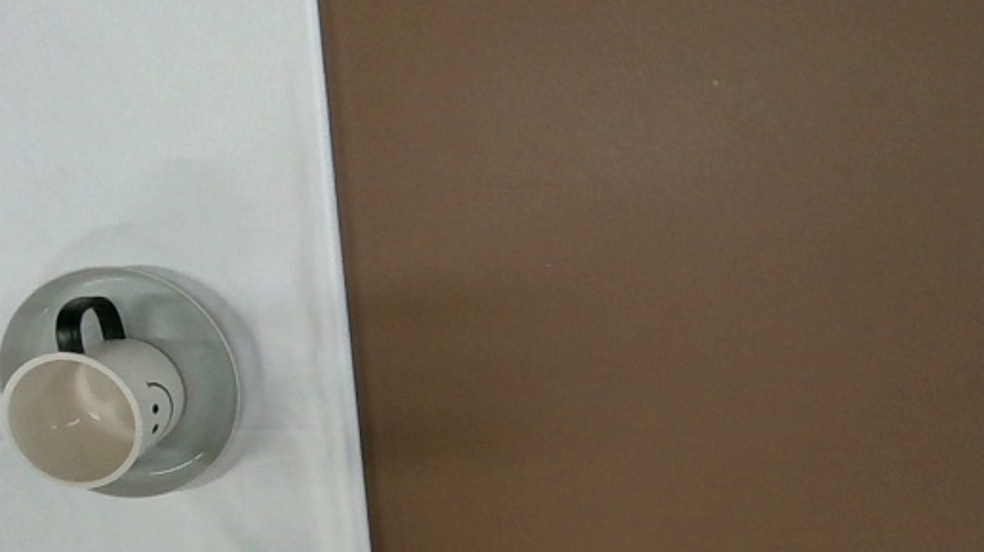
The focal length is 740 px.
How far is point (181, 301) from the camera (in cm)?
56.4
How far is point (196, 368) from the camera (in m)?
0.577
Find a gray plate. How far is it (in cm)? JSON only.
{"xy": [162, 315], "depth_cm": 56.7}
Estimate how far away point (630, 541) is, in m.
0.622
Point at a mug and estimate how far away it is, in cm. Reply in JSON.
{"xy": [86, 414], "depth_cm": 58.5}
